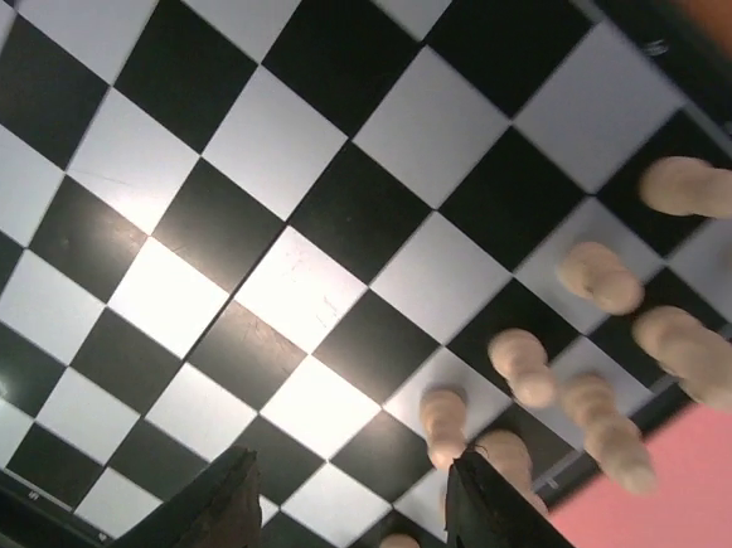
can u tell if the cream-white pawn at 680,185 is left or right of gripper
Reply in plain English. That's right.
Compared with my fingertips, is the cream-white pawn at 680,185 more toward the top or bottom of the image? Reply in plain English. The cream-white pawn at 680,185 is nearer the top of the image than the fingertips.
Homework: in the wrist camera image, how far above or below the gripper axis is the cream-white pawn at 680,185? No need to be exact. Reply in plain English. About 4 cm up.
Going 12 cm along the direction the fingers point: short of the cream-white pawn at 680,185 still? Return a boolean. false
